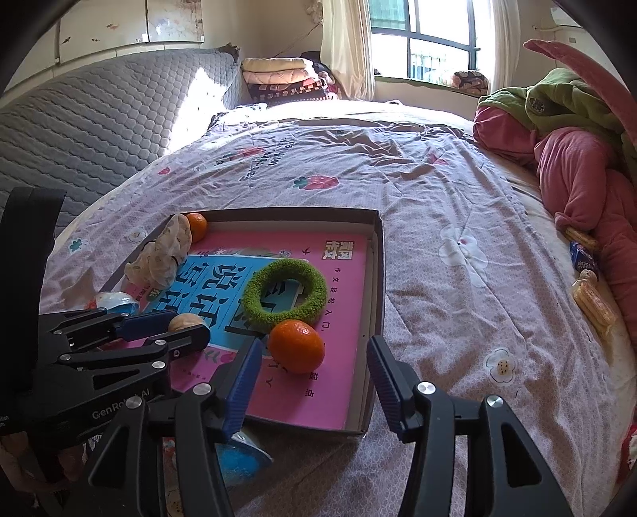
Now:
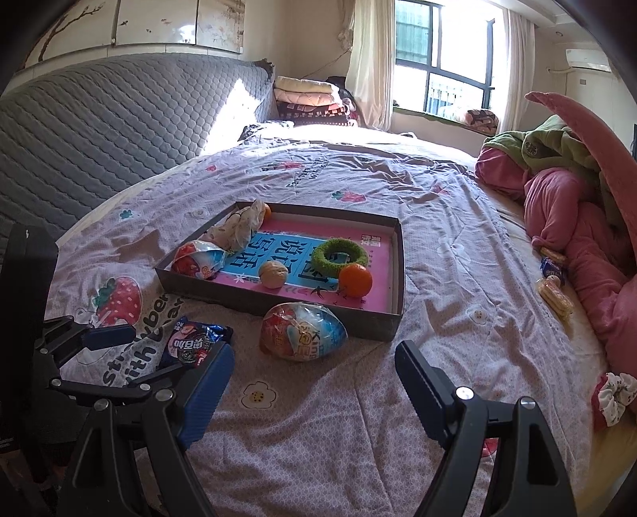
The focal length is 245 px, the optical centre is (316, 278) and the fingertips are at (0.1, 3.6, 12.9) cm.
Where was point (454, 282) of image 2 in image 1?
[468, 312]
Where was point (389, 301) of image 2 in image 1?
[357, 378]
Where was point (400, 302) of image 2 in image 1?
[366, 402]
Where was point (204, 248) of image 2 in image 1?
[106, 305]
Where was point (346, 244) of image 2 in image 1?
[294, 268]
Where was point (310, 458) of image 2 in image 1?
out of view
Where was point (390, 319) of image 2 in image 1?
[347, 436]
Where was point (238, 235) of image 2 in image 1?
[154, 273]
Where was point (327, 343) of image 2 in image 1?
[235, 480]
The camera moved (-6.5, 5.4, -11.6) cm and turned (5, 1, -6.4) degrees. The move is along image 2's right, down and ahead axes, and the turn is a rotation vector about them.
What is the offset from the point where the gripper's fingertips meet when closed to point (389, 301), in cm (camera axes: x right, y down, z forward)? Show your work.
Same point in image 1: (357, 378)
Lens distortion: small
Without the rotation = (357, 378) rotated by (-5, -1, 6.4) degrees = (341, 408)
Parallax in y = 408 - 301 = 107 px
Pixels from centre = 408 - 278 = 130 px
Depth = (focal length * move down - pixels from centre * move ahead) / parallax = (245 * 5.4 - 130 * (-11.6)) / 107 = (1323 - (-1508)) / 107 = 2831 / 107 = 26.5 cm
Right of the camera ≈ 8.1 cm
Down from the camera ≈ 2.5 cm
Offset = (right, down, depth) - fingertips = (8.1, 2.5, 26.5) - (0.1, 3.6, 12.9) = (8.0, -1.1, 13.6) cm
Between the fingers? no
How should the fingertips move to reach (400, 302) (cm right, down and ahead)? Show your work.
Same point in image 1: (366, 402)
Lens distortion: large, but it has little effect on this depth
Without the rotation = (366, 402) rotated by (-5, -1, 6.4) degrees = (348, 435)
Parallax in y = 435 - 302 = 133 px
Pixels from centre = 435 - 278 = 157 px
Depth = (focal length * move down - pixels from centre * move ahead) / parallax = (245 * 5.4 - 157 * (-11.6)) / 133 = (1323 - (-1821.2)) / 133 = 3144.2 / 133 = 23.6 cm
Right of the camera ≈ 8.5 cm
Down from the camera ≈ 2.4 cm
Offset = (right, down, depth) - fingertips = (8.5, 2.4, 23.6) - (0.1, 3.6, 12.9) = (8.4, -1.2, 10.7) cm
Between the fingers? no
